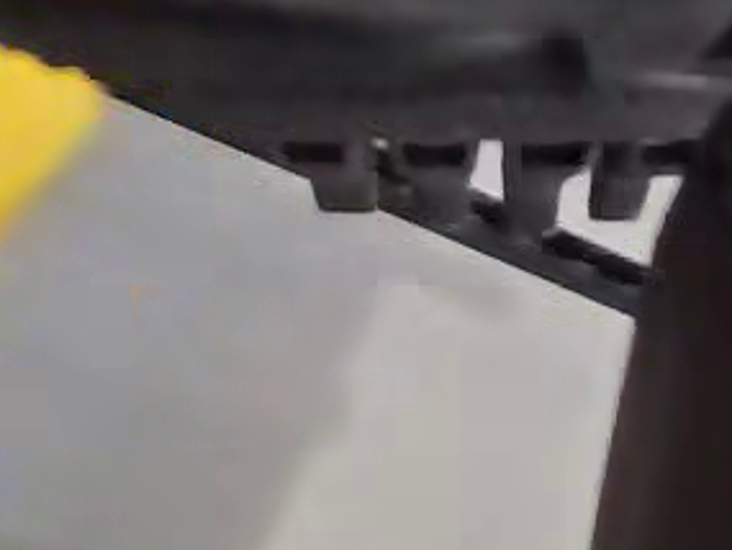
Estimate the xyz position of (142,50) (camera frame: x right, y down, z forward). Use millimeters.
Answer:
(-17, -17, 62)

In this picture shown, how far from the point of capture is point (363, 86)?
63mm

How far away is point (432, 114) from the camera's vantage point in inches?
2.64

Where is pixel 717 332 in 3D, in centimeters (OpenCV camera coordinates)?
(2.5, 0.4, 5.1)

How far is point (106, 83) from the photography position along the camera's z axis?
70mm

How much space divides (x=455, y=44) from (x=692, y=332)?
0.090 ft

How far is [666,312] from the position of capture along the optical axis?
5.7 centimetres

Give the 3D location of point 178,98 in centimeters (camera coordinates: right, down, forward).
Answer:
(-1.6, -1.5, 7.0)

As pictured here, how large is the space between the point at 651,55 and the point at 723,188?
1.1cm

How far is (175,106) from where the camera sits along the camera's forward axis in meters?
0.072

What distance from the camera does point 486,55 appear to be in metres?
0.057

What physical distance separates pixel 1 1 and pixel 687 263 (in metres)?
0.053

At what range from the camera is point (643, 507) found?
59 millimetres

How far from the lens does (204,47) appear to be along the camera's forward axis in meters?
0.061

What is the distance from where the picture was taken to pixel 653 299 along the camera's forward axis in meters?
0.059
